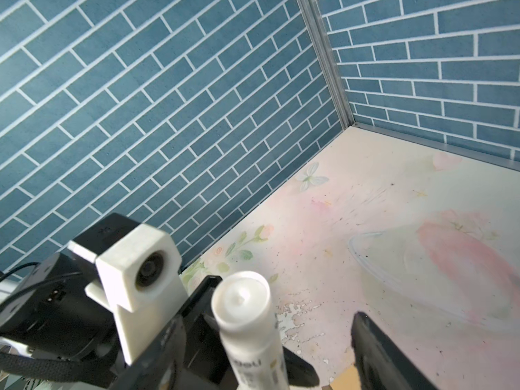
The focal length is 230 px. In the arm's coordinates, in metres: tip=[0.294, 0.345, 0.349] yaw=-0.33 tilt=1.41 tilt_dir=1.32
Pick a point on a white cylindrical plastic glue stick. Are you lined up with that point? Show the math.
White cylindrical plastic glue stick: pixel (242, 305)
Where the gripper would land if it went straight down: (262, 326)
Error right in the picture: about -0.003 m
Error up in the picture: about 0.004 m
Picture right, in the arm's axes = (cos(yaw), sin(yaw)) = (cos(-0.33), sin(-0.33)) = (0.946, -0.324)
Picture up, in the arm's axes = (-sin(yaw), cos(yaw)) = (0.324, 0.946)
Move = error right * picture right + error up * picture up = -0.003 * (0.946, -0.324) + 0.004 * (0.324, 0.946) = (-0.002, 0.005) m
Target = tip + move = (0.294, 0.345) + (-0.002, 0.005) = (0.292, 0.350) m
Distance to move = sqrt((-0.002)^2 + 0.005^2) = 0.005 m
Lined up (within 0.02 m)? 0.005 < 0.02, so yes
